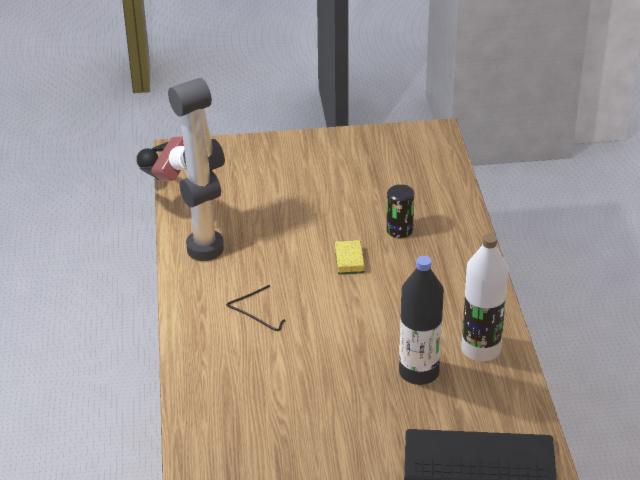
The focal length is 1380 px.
Which one's further back, the ball at (146,157) or the bottle at (421,325)?
=> the ball
From where the camera is, is the spot at pixel (415,298) the more distant one compared to the spot at pixel (129,229)? Reply YES or NO.
=> NO
How far is the spot at pixel (267,282) from me, looking through this camera? Roughly is fine.
=> about 11 ft
how far away is the spot at pixel (443,456) from the camera in this shot
Roughly is fine.
=> about 9 ft
What distance is the spot at pixel (575,442) from the camera at? Roughly is fine.
=> about 12 ft
Verify: the spot at pixel (295,173) has smaller depth from the camera than the spot at pixel (216,125). Reply YES or NO.
=> YES
